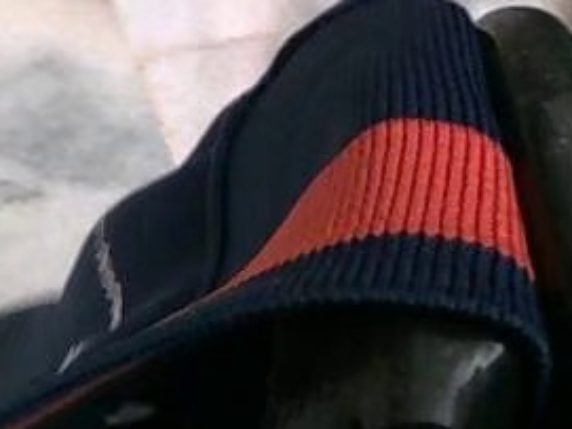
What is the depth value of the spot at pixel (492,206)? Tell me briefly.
Approximately 63 millimetres.
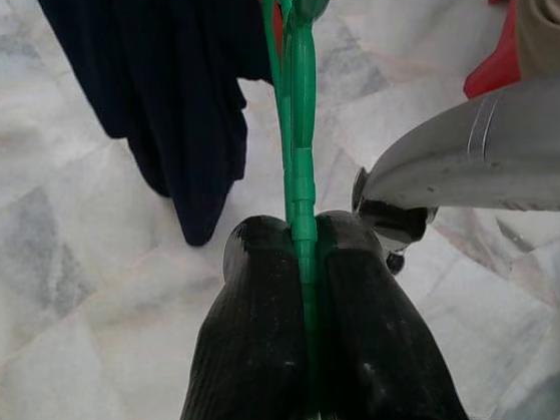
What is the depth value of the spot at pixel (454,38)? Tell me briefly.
Approximately 1018 millimetres.
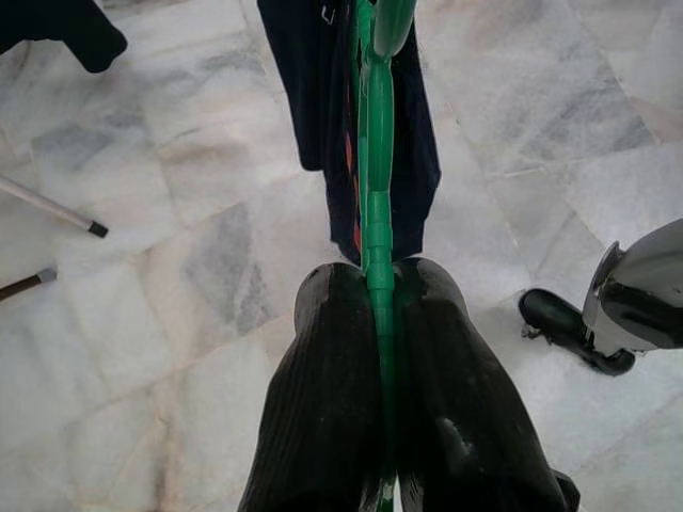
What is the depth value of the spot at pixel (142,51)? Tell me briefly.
Approximately 955 millimetres.
